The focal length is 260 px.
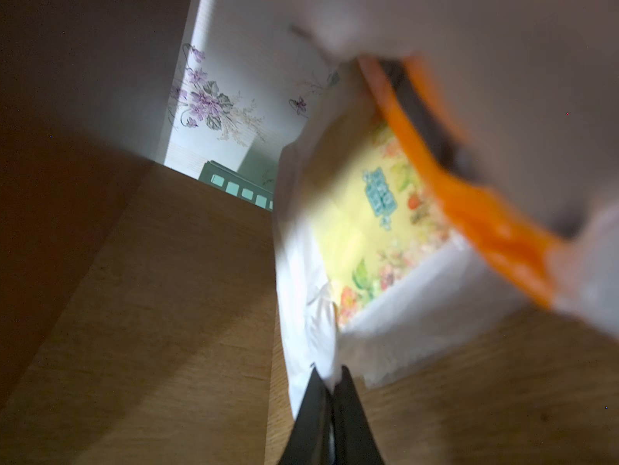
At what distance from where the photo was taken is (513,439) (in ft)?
0.220

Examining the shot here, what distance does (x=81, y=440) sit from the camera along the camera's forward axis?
0.460 feet

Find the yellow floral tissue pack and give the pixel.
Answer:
(365, 209)

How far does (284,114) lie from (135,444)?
0.352 meters

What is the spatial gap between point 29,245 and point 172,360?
0.099 metres

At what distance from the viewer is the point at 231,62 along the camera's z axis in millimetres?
328

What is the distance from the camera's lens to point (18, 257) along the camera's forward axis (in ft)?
0.375

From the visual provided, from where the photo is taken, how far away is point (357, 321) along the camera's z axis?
0.082m

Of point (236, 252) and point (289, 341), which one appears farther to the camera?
point (236, 252)

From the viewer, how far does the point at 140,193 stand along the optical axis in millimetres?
231

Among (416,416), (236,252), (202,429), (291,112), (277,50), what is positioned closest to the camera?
(416,416)

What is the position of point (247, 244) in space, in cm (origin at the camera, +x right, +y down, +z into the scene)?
(-6.0, 1.1, 26.0)

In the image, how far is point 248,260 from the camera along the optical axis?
250mm

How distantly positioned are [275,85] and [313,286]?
323 mm

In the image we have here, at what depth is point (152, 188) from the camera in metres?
0.240

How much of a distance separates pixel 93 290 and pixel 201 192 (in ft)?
0.398

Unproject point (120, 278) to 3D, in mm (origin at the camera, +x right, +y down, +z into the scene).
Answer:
(-131, 29, 189)

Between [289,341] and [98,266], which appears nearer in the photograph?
[289,341]
